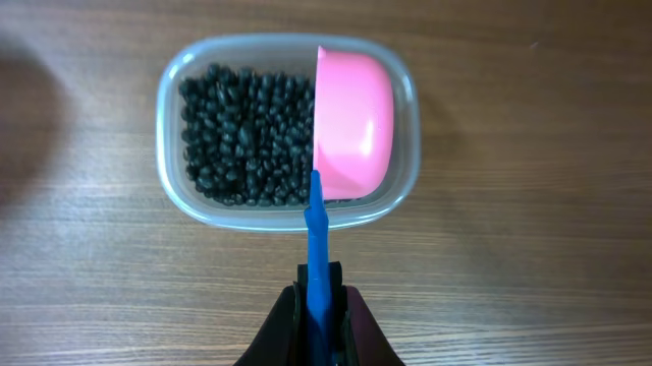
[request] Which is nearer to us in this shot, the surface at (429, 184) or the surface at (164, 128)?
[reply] The surface at (164, 128)
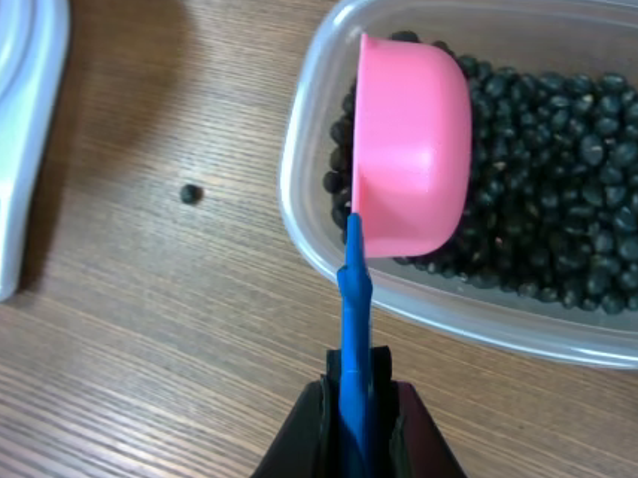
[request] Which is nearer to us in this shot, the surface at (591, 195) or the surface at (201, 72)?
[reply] The surface at (591, 195)
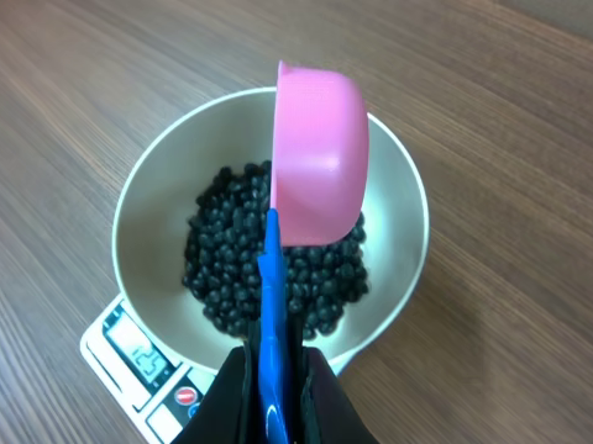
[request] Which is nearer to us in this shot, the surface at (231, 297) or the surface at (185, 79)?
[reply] The surface at (231, 297)
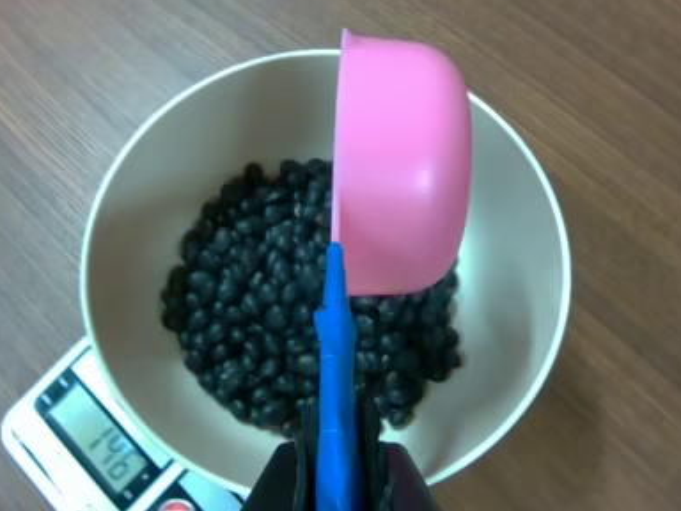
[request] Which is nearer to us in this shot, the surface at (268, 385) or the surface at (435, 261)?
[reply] The surface at (435, 261)
